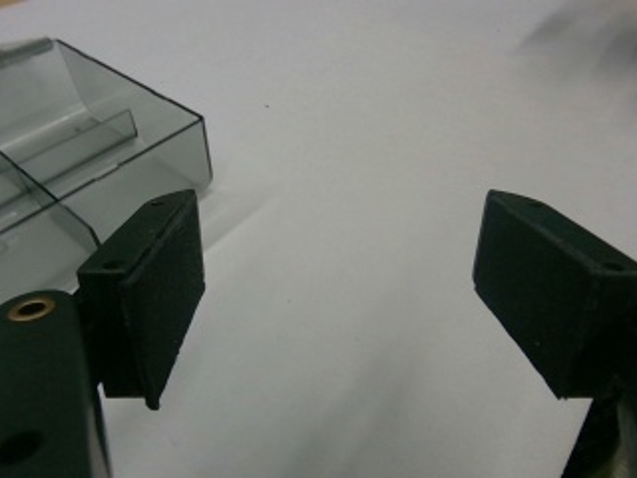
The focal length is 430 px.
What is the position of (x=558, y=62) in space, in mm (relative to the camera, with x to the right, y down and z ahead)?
(179, -132, 325)

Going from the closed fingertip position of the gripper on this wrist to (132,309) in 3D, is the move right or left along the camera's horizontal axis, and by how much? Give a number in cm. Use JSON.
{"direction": "left", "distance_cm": 3.9}

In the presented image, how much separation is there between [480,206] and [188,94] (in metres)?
0.200

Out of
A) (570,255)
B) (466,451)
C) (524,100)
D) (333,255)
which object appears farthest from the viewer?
(524,100)

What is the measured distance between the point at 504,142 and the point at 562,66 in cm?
11.9

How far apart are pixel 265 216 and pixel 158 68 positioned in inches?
7.09

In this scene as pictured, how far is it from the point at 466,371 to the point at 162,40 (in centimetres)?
33.5

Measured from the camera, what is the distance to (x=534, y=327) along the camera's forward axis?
0.088 m

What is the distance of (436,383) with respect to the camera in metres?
0.154

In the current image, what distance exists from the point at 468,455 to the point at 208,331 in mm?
101

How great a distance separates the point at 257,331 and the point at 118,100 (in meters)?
0.145

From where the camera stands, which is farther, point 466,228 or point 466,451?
point 466,228

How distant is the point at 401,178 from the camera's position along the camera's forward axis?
23.1 cm

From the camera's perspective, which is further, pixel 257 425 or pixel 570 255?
pixel 257 425

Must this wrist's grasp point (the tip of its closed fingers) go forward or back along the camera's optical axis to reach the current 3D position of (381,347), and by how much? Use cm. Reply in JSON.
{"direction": "forward", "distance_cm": 5.1}

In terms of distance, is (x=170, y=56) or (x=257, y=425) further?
(x=170, y=56)

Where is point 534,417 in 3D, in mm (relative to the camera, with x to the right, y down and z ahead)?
(73, 60, 146)

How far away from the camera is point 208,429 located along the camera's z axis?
142 millimetres

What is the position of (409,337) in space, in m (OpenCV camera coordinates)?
(0.035, 0.038, 0.166)

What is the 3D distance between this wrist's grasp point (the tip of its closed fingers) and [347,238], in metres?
0.089

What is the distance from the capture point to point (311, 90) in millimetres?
294

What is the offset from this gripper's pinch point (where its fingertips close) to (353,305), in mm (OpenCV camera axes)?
(7, 25, 64)

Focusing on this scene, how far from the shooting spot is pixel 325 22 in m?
0.374

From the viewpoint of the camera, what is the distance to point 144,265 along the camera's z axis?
0.075 metres

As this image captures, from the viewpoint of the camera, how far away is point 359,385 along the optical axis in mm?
153

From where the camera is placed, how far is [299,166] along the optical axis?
23.7 cm

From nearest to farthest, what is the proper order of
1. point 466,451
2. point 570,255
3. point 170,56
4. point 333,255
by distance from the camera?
1. point 570,255
2. point 466,451
3. point 333,255
4. point 170,56
